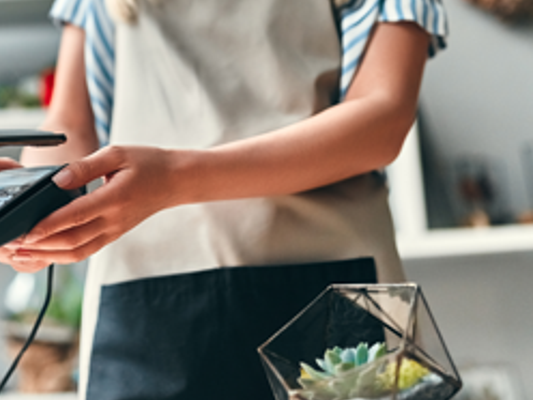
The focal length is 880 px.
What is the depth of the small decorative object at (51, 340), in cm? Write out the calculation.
Edge pixels: (58, 265), (47, 392)
Physical size ≈ 25.4 cm
Size in the image = sqrt((58 - 47)^2 + (392 - 265)^2) = 127 px
Distance from the camera = focal length * physical size / size in the image = 880 * 25.4 / 127 = 176.0 cm
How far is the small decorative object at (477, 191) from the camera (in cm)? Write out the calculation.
Edge pixels: (460, 156), (490, 224)
Physical size ≈ 16.6 cm
Size in the image = sqrt((490 - 460)^2 + (224 - 156)^2) = 74 px
Distance from the camera = focal length * physical size / size in the image = 880 * 16.6 / 74 = 197.4 cm
